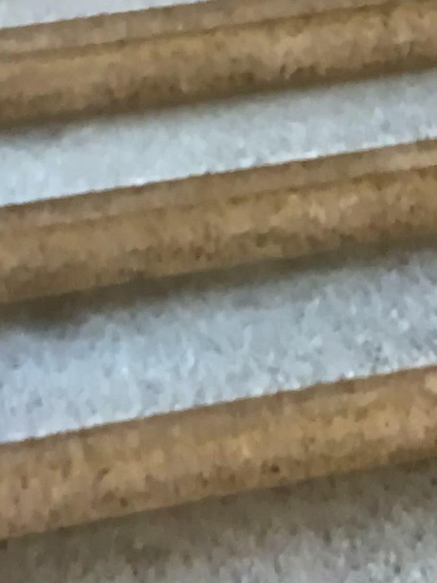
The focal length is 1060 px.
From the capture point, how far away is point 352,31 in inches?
67.3

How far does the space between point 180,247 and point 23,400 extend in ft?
1.17

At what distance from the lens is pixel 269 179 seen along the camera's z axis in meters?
1.49

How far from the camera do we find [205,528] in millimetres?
1315

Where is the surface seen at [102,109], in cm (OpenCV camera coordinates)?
(-19, -30, 172)

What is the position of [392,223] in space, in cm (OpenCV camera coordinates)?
(25, -10, 156)

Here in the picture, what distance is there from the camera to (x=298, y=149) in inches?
58.7

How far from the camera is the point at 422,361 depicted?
1288mm

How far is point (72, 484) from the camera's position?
4.32 ft

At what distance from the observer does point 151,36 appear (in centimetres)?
166

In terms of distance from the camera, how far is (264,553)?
127 cm

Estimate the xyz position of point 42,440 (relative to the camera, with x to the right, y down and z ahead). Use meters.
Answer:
(-0.21, 0.17, 1.26)

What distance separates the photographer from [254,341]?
53.2 inches
